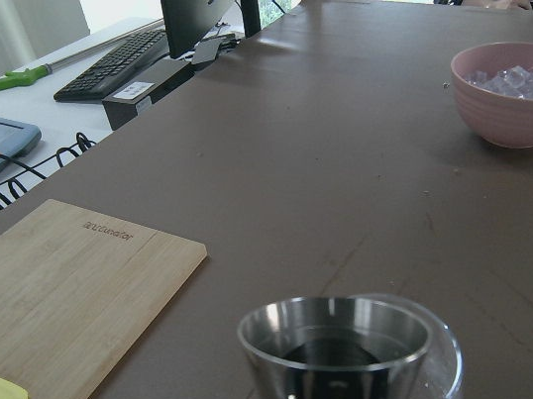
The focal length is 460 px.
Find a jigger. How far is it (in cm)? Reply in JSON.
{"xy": [327, 346], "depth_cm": 17.7}
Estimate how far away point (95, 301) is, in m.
0.45
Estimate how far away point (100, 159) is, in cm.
68.4
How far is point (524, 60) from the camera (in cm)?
67.8
